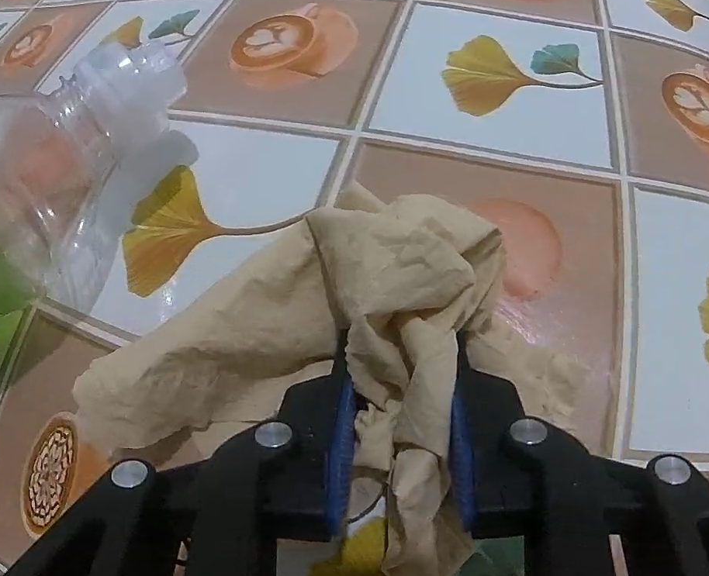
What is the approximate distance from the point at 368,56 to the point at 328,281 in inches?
4.57

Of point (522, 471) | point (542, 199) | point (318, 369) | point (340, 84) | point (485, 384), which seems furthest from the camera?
point (340, 84)

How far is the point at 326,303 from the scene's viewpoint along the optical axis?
4.89 inches

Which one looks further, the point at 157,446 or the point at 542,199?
the point at 542,199

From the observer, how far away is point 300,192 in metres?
0.159

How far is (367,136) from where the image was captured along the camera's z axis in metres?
0.166

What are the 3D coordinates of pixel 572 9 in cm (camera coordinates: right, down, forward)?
(10.8, -13.7, 19.1)

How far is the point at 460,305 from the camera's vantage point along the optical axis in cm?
10.1

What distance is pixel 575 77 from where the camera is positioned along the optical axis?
6.67 inches

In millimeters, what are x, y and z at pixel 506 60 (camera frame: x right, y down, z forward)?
(64, -95, 178)

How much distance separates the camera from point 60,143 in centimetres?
11.6

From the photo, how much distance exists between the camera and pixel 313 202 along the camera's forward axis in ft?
0.513

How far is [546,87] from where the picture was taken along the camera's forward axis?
0.169 meters

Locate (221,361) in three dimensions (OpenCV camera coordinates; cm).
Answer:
(-3.4, 1.9, 11.9)

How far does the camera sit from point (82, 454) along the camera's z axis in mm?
127

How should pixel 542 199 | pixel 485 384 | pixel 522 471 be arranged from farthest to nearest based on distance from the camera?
pixel 542 199, pixel 485 384, pixel 522 471

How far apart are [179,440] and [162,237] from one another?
71 mm

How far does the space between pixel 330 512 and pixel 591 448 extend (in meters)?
0.079

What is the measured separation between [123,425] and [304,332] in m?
0.060

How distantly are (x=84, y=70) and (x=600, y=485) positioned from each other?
0.167 m

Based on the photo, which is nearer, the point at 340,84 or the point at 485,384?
the point at 485,384

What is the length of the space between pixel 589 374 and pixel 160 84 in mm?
156

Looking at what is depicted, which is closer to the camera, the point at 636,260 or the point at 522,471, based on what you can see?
the point at 522,471
